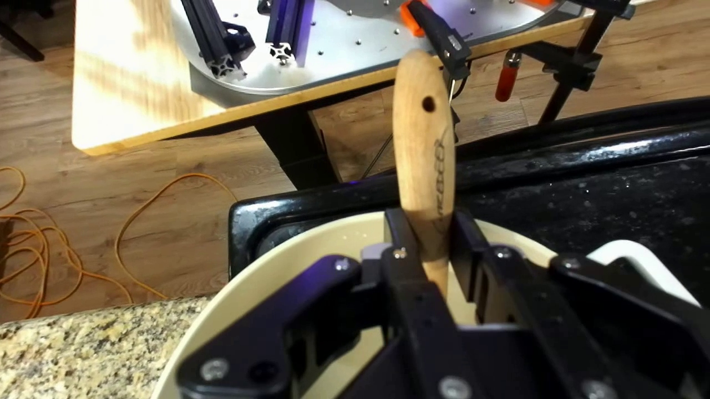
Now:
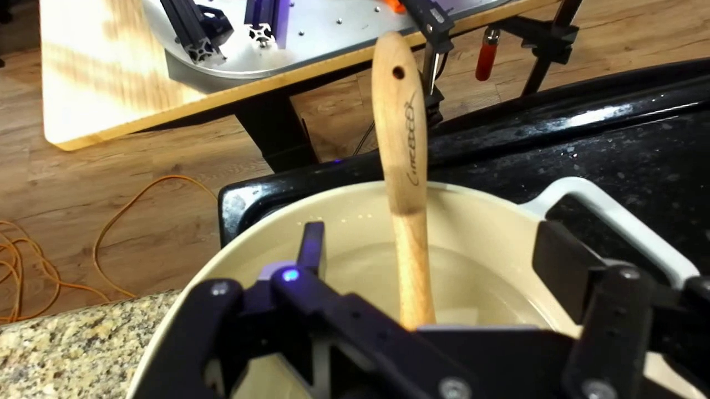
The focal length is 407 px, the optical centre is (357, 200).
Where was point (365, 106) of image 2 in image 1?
[387, 114]
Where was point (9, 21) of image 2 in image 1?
[50, 16]
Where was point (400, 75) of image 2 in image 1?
moved
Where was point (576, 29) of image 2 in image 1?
[599, 55]
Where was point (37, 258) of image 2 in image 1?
[63, 246]
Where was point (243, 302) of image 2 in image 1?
on the gripper
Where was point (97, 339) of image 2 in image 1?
[108, 341]
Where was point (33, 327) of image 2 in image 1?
[50, 324]
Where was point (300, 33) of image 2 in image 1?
[320, 52]
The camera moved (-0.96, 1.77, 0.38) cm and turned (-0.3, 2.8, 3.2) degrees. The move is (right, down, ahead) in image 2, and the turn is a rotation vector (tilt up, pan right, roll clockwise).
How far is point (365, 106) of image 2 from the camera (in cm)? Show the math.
In image 1: (387, 114)
Lens distortion: small
Corrected for the turn = (387, 114) rotated by (0.3, -2.8, -3.2) degrees = (362, 111)
Disparity in y = 111 − 106 = 5 px, too small to triangulate
Depth by eye ≈ 142.5 cm
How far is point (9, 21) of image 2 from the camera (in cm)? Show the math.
In image 1: (50, 16)
Lens distortion: small
Corrected for the turn = (50, 16) rotated by (0.3, -2.8, -3.2) degrees = (6, 25)
Disparity in y = 25 − 21 = 4 px, too small to triangulate
Depth by eye ≈ 174.3 cm
